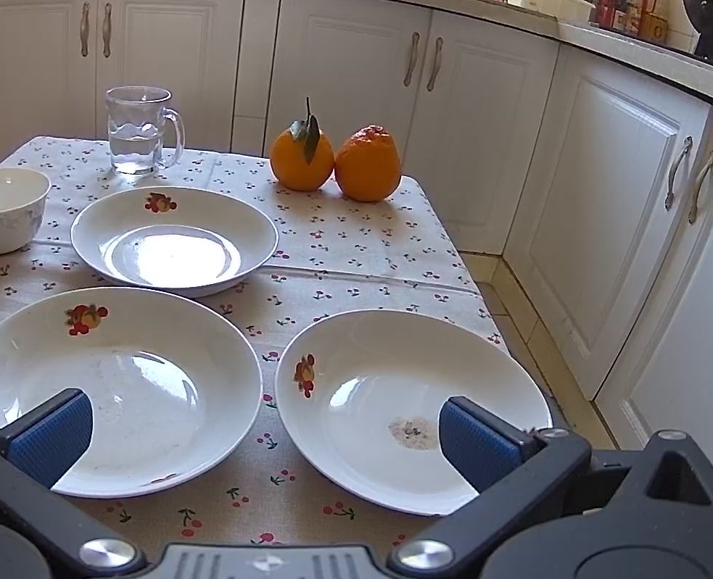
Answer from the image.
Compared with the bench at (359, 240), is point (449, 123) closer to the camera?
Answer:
no
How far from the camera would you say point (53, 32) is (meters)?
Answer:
1.104
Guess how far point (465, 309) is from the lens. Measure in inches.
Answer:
19.4
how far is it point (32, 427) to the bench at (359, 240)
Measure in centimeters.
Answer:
48.8
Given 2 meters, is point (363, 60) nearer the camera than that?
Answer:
yes
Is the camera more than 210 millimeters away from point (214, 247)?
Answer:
yes
